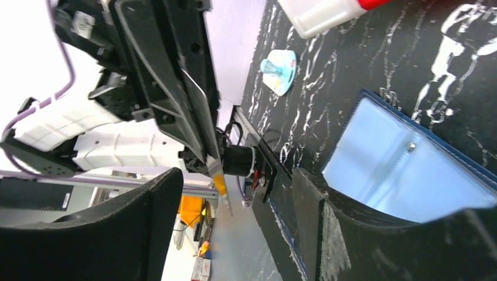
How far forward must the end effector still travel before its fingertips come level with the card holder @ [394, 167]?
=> Close to 0.029 m.
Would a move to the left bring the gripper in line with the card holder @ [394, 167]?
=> no
